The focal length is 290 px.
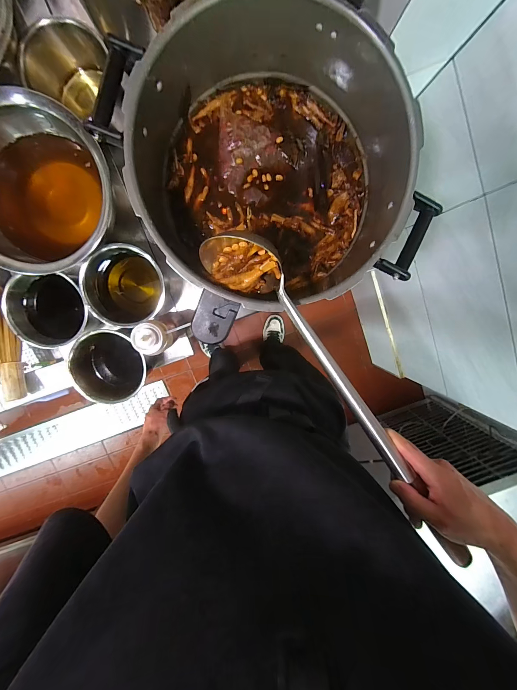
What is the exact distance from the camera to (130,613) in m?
0.212

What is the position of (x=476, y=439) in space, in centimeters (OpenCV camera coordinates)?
(83.7, 36.5, 111.5)

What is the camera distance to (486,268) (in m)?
0.696

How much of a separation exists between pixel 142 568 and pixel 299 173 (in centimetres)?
58.8

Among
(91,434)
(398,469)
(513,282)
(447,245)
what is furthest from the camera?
(91,434)

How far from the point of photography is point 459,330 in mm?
878

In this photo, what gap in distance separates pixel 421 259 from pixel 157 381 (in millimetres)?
1290

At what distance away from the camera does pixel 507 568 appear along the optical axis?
0.324m

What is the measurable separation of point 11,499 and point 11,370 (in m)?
1.442

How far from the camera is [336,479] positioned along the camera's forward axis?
1.090 ft

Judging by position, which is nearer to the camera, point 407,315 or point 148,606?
point 148,606

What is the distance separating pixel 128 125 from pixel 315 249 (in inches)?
13.31

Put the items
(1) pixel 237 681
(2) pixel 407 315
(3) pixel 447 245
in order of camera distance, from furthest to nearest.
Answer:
(2) pixel 407 315, (3) pixel 447 245, (1) pixel 237 681

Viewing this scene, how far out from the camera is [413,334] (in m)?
1.133

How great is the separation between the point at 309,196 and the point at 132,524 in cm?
55.1

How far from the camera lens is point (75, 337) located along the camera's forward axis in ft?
1.922

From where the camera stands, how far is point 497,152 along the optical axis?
58.1 centimetres

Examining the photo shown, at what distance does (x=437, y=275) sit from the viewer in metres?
0.866

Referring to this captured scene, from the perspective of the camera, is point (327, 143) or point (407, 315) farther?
point (407, 315)

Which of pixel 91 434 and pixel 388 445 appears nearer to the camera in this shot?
pixel 388 445

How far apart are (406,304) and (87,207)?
1.047 metres

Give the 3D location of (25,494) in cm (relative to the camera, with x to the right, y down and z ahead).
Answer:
(-128.6, 82.4, 160.0)

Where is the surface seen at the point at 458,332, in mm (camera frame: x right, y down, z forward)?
(610, -38, 885)
